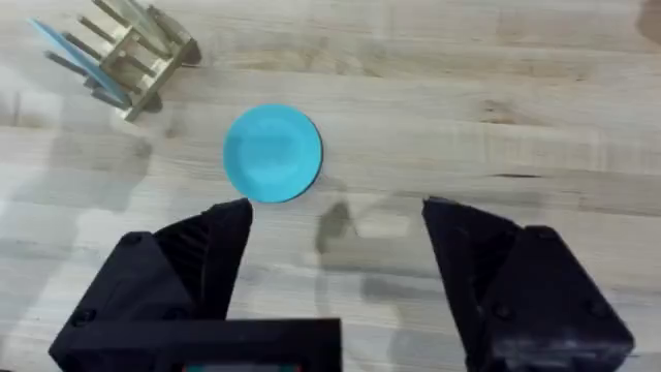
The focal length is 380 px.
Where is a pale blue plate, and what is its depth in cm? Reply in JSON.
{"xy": [272, 149], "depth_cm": 43.6}
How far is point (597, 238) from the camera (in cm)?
40.6
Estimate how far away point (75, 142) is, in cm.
45.9
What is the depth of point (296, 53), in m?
0.45
